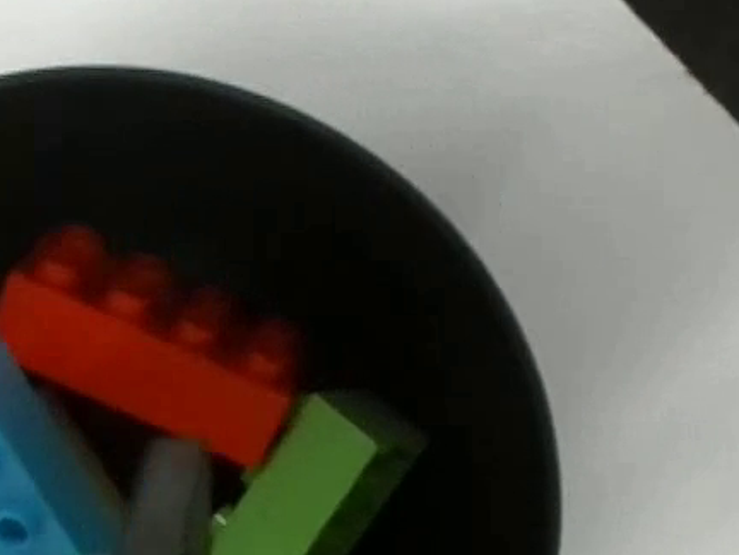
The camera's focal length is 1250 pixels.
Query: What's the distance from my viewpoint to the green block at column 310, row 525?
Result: 10.4 inches
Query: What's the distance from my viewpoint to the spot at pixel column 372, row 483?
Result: 10.6 inches
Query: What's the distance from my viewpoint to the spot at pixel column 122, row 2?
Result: 11.6 inches
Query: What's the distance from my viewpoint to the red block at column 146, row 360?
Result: 10.5 inches
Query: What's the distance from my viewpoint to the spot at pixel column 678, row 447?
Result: 12.0 inches
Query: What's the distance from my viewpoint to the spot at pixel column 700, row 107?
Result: 11.7 inches
